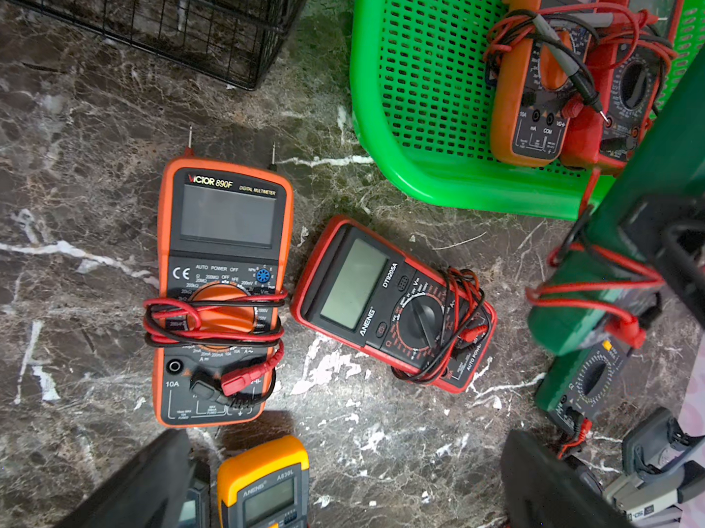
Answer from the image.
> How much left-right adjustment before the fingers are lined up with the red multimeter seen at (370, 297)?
Right by 2.0 cm.
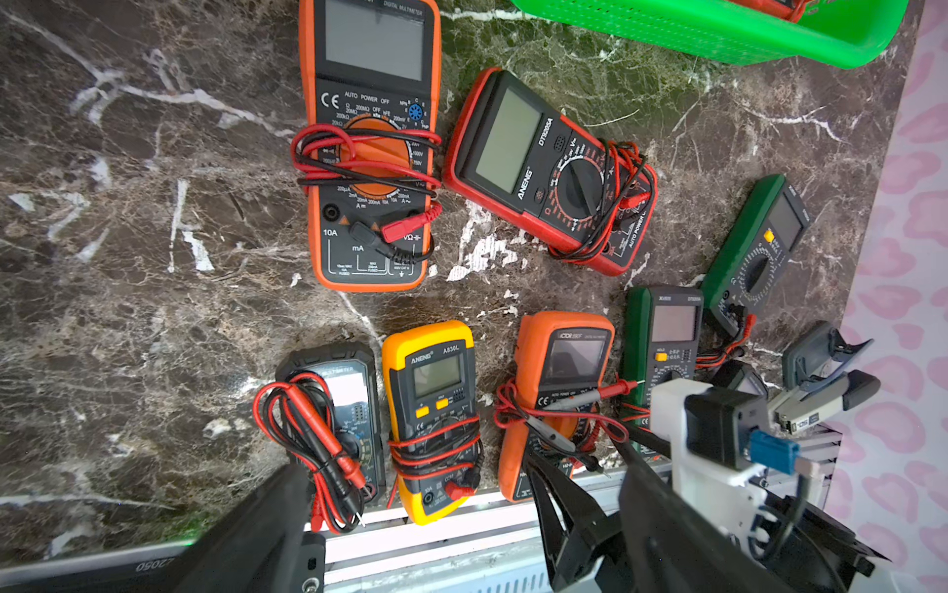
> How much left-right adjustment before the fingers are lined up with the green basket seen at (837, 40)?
Right by 28.1 cm.
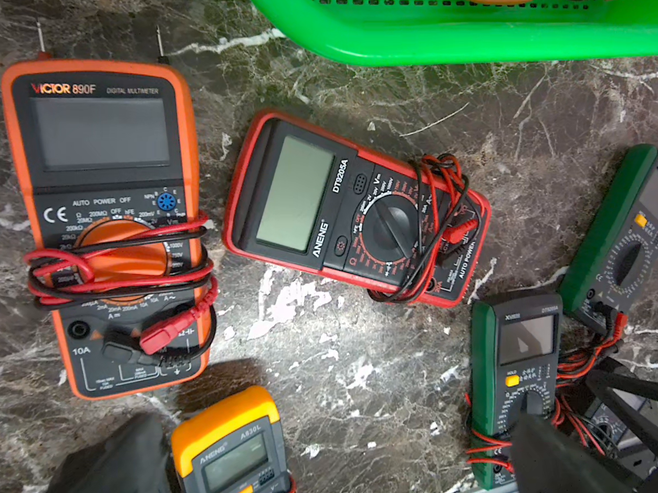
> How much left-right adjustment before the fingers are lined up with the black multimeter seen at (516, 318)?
Right by 15.5 cm.
